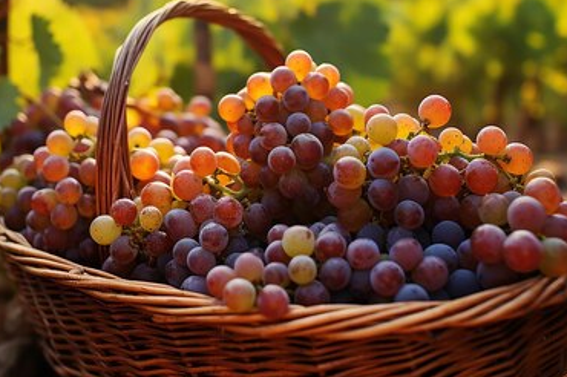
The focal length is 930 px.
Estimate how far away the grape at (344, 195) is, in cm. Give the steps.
Edges: (326, 190), (360, 200)
Physical size ≈ 2.0 cm
Apparent size = √((360 - 326)² + (200 - 190)²) = 35 px
Depth = focal length · physical size / apparent size = 930 · 2.0 / 35 = 53.1 cm
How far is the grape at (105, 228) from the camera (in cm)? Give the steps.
Edges: (94, 218), (114, 242)
Physical size ≈ 1.9 cm
Apparent size = √((114 - 94)² + (242 - 218)²) = 31 px
Depth = focal length · physical size / apparent size = 930 · 1.9 / 31 = 57.0 cm
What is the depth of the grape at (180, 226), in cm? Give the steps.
Edges: (163, 225), (197, 225)
Physical size ≈ 2.1 cm
Apparent size = 197 - 163 = 34 px
Depth = focal length · physical size / apparent size = 930 · 2.1 / 34 = 57.4 cm
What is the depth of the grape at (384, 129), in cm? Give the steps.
Edges: (382, 113), (382, 146)
Physical size ≈ 2.0 cm
Apparent size = 146 - 113 = 33 px
Depth = focal length · physical size / apparent size = 930 · 2.0 / 33 = 56.4 cm
